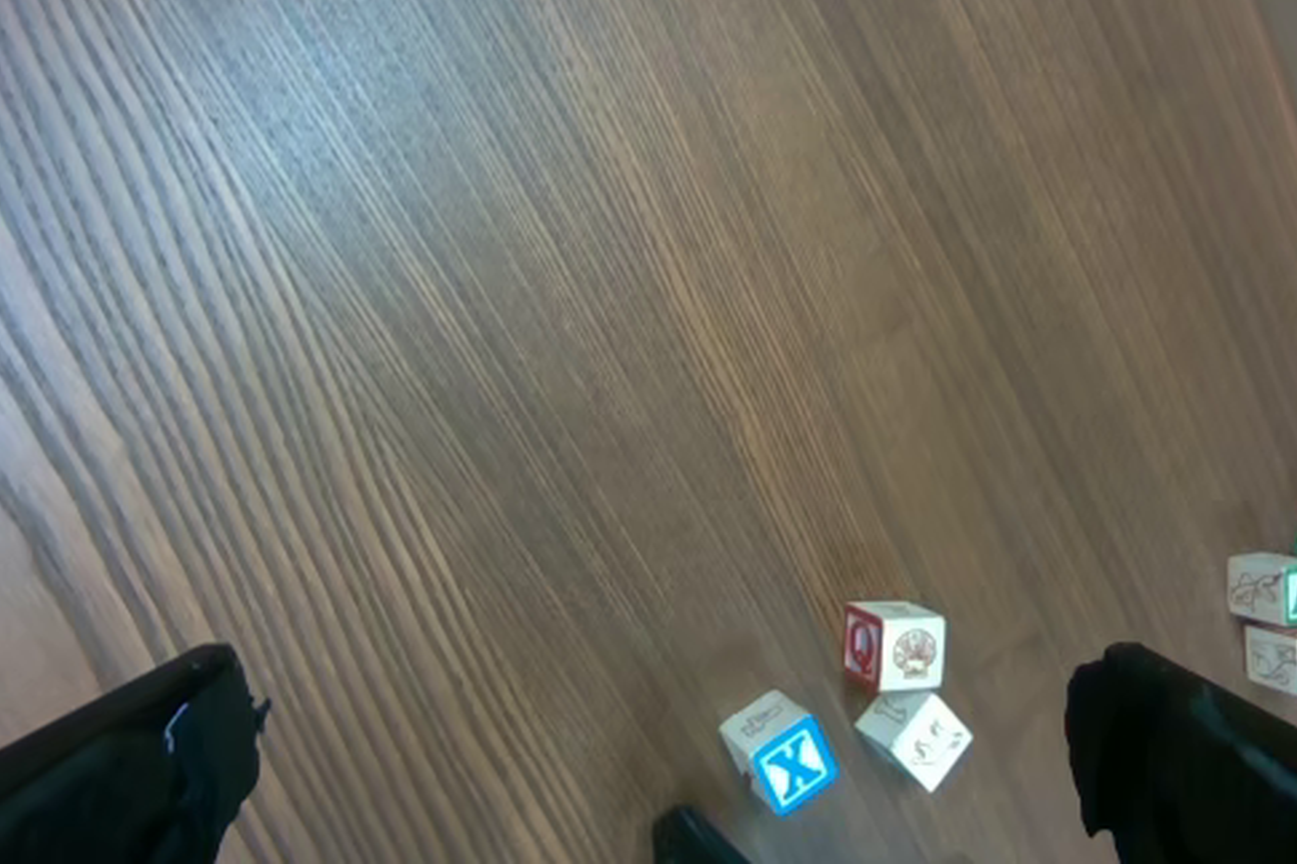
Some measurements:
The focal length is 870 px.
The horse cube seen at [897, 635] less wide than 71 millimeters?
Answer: yes
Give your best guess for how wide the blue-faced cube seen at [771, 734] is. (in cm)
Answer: 3.4 centimeters
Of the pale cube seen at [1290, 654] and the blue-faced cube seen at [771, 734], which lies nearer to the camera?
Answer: the blue-faced cube
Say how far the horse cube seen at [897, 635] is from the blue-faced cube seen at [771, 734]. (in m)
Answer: 0.064 meters
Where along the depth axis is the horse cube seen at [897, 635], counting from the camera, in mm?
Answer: 350 millimeters
